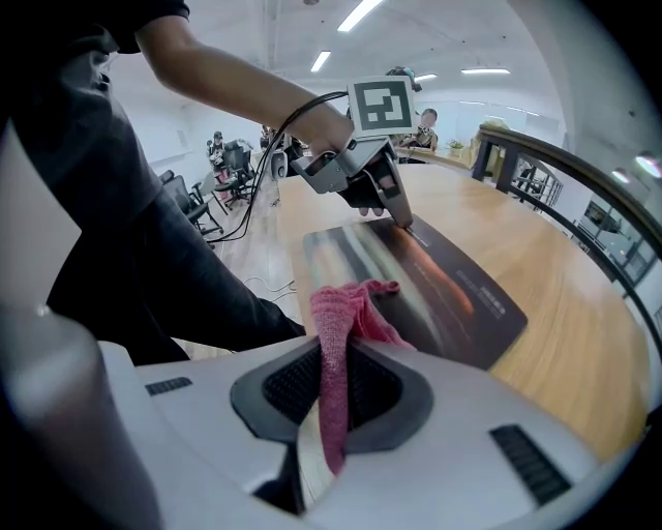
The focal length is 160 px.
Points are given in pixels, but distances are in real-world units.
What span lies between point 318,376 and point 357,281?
0.308 ft

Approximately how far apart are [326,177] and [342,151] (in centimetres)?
4.2

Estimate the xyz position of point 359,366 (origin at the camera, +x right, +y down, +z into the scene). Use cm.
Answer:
(1.4, 6.4, 8.2)

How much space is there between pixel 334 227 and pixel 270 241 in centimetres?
148.3

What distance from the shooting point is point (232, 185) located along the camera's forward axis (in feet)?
7.15

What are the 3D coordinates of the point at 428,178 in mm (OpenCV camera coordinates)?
(317, -279, 452)

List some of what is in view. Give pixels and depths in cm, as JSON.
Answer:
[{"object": "pink knitted cloth", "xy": [351, 310], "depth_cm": 10.6}]

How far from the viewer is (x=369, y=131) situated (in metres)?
0.12

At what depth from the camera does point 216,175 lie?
2.34 metres

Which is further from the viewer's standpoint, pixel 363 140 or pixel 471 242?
pixel 471 242

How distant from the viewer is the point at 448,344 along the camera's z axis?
99mm

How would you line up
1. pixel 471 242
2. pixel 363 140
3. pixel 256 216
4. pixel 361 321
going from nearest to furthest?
pixel 361 321, pixel 363 140, pixel 471 242, pixel 256 216

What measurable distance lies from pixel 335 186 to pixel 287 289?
102.7 centimetres

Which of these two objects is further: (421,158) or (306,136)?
(421,158)

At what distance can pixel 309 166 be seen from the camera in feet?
0.58

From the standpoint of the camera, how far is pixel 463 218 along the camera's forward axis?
24.4 centimetres

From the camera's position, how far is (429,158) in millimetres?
1029

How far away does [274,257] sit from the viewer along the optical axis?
136.4 cm
